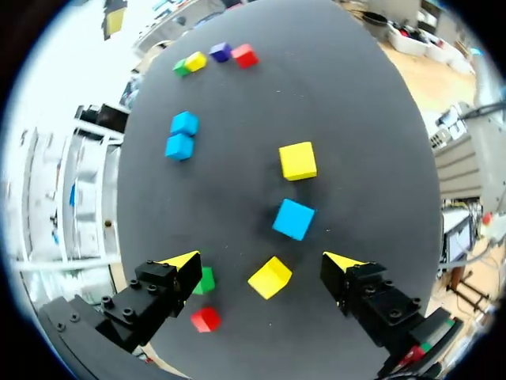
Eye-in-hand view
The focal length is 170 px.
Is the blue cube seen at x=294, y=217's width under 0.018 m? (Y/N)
N
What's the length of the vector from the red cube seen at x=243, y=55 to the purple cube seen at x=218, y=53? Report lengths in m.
roughly 0.072 m
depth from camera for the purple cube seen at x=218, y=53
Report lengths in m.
roughly 0.220 m
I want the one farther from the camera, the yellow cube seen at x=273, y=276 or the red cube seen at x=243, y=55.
the red cube
